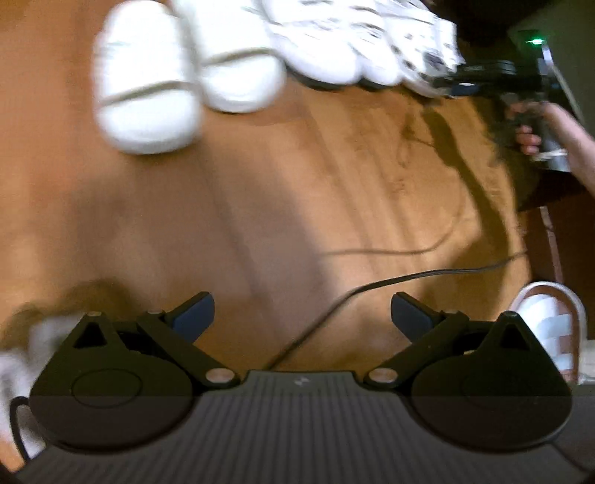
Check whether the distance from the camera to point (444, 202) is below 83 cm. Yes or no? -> yes
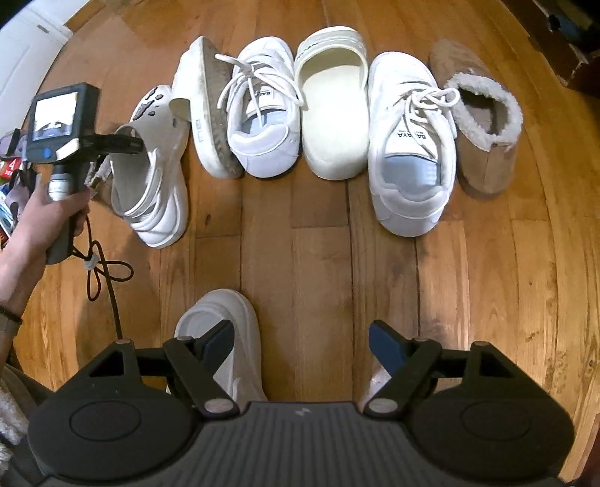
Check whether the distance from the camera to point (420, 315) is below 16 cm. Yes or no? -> no
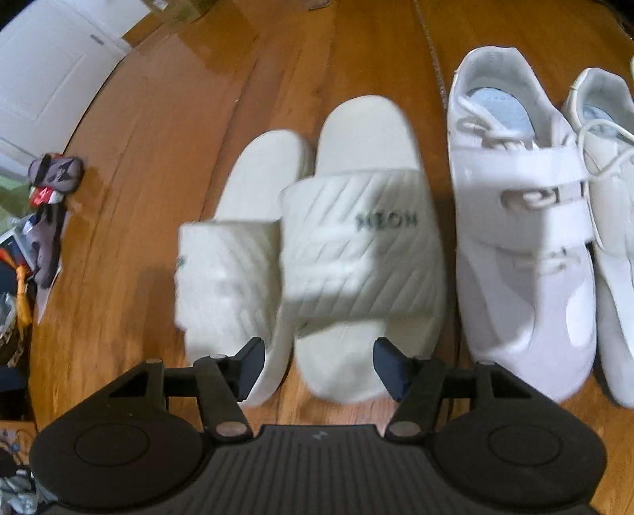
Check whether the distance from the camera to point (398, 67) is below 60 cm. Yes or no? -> yes
